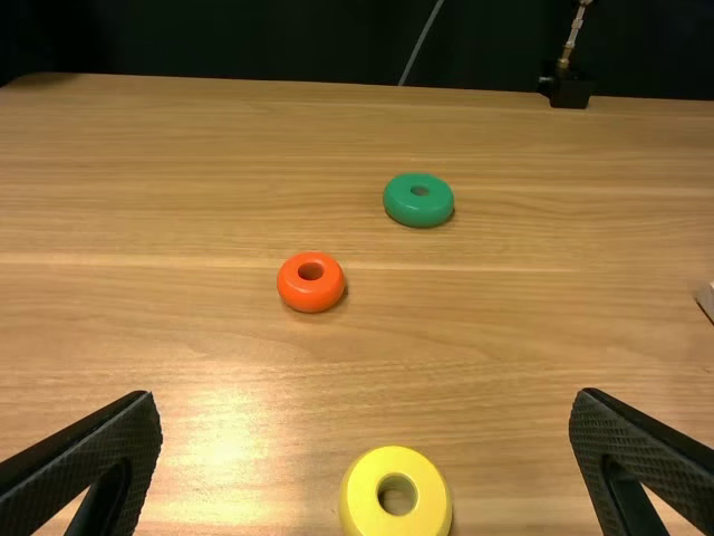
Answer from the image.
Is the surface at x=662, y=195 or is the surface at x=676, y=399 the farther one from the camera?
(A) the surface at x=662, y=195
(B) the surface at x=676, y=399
(A)
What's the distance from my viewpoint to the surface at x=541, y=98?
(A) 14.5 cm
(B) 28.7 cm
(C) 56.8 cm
(C)
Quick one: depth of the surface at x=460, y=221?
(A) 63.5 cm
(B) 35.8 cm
(B)
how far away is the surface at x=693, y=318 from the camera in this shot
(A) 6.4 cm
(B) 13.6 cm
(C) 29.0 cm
(C)
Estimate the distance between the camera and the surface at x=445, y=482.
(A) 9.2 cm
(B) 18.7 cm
(B)
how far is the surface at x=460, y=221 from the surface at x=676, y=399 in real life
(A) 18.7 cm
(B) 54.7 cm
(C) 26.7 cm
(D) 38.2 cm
(A)
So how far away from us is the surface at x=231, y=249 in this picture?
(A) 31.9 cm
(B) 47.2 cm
(A)
